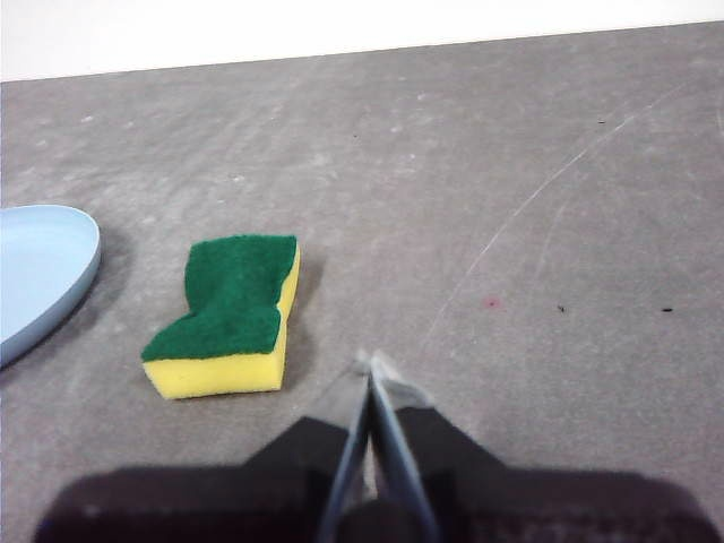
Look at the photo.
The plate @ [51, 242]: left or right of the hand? Left
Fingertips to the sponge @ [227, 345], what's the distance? 13.3 centimetres
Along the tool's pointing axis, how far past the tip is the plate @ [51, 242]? 26.3 centimetres
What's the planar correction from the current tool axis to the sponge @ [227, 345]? 6.9 centimetres left; 5.1 centimetres down
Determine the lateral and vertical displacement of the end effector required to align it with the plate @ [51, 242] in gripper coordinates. 24.7 centimetres left; 5.1 centimetres down
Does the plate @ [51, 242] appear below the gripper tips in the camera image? No
